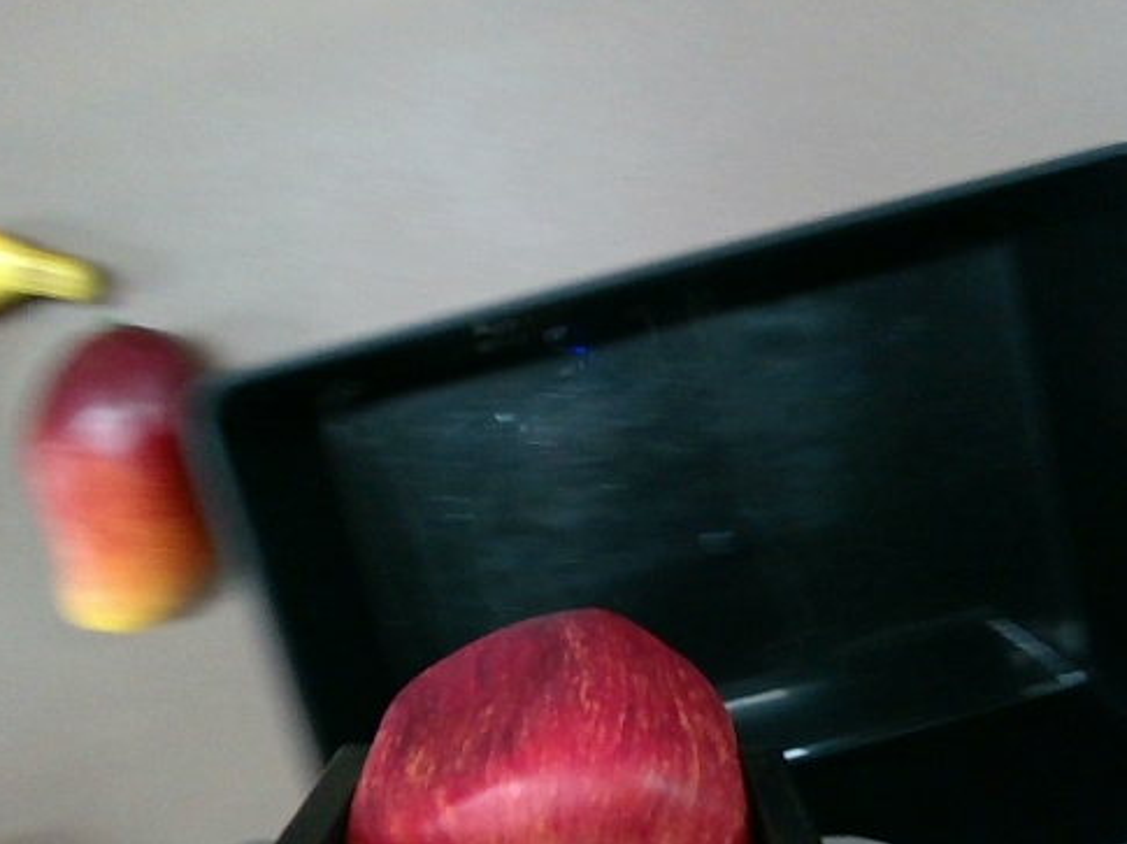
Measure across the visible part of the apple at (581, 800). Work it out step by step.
Actual span ~ 5.9 cm
Edges: (354, 800), (744, 800)
Span in the image = 744 - 354 = 390 px
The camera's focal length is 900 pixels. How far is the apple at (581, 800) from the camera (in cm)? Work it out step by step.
Distance from the camera = focal length * actual span / span in the image = 900 * 5.9 / 390 = 13.6 cm
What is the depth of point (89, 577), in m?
0.345
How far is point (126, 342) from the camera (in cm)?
33.7
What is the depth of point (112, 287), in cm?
37.4
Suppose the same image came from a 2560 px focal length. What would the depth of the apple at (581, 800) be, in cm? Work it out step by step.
Distance from the camera = focal length * actual span / span in the image = 2560 * 5.9 / 390 = 38.7 cm
